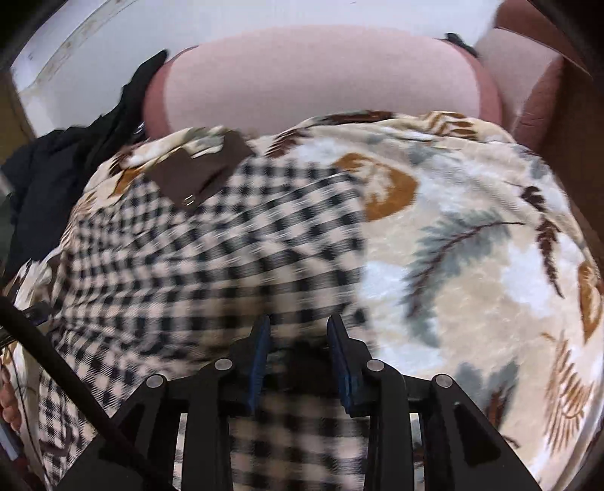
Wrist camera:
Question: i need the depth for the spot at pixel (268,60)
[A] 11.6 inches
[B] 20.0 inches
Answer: A

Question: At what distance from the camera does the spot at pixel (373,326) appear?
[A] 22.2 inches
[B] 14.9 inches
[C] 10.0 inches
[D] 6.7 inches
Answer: D

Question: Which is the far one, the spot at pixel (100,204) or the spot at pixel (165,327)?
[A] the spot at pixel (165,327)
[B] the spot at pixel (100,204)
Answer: B

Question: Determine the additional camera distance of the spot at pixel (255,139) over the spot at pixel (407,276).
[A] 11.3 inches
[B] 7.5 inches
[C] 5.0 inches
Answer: B

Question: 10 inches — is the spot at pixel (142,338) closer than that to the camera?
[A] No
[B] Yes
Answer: B

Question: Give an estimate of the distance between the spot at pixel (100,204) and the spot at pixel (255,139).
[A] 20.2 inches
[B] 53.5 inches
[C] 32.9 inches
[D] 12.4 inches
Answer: D

